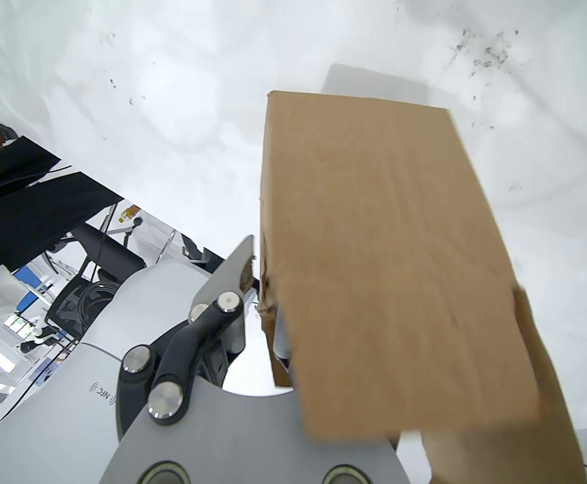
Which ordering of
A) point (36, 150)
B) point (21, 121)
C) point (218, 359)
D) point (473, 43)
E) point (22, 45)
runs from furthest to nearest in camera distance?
point (36, 150), point (21, 121), point (22, 45), point (473, 43), point (218, 359)

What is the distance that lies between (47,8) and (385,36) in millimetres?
251

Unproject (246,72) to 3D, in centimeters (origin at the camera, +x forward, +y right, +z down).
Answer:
(14.7, -3.1, -10.7)

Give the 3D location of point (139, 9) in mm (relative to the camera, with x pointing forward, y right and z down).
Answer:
(135, -99, -150)

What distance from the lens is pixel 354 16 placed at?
0.113 m

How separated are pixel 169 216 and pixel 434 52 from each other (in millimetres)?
292

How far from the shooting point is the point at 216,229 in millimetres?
277

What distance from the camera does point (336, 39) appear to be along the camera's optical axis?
122mm

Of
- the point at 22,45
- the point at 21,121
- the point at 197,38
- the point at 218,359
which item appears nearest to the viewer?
the point at 218,359

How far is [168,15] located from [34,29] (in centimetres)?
15.3

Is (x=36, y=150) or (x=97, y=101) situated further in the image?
(x=36, y=150)

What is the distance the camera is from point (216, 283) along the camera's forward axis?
0.340ft

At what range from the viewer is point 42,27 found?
160mm

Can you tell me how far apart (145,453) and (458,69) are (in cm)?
18.2

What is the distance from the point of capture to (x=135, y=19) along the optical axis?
0.140 m

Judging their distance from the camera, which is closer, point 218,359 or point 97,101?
point 218,359

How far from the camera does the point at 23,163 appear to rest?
58.6cm

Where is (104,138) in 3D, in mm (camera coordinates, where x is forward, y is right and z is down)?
(232, -200, -109)

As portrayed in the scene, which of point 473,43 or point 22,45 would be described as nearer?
point 473,43

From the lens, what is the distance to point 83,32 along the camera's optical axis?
0.156m

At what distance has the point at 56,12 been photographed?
14.8 centimetres

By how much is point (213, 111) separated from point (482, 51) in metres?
0.162

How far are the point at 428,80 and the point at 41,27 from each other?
0.978 feet
